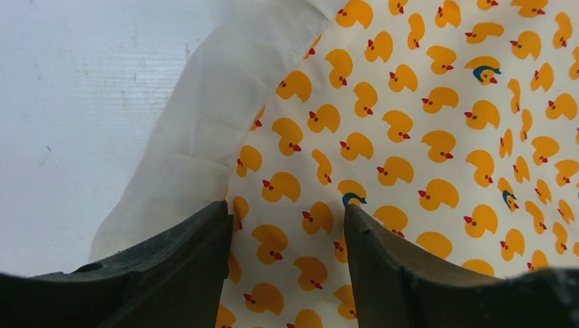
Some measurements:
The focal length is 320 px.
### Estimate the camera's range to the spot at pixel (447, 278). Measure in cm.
6.3 centimeters, roughly.

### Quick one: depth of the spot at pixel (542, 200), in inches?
The depth is 7.4 inches.

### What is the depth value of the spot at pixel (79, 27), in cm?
The spot at pixel (79, 27) sits about 25.1 centimeters away.

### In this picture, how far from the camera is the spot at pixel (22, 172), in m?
Roughly 0.262 meters from the viewpoint.

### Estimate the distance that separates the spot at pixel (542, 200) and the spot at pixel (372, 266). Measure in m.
About 0.162 meters apart.

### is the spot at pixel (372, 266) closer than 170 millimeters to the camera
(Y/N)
Y

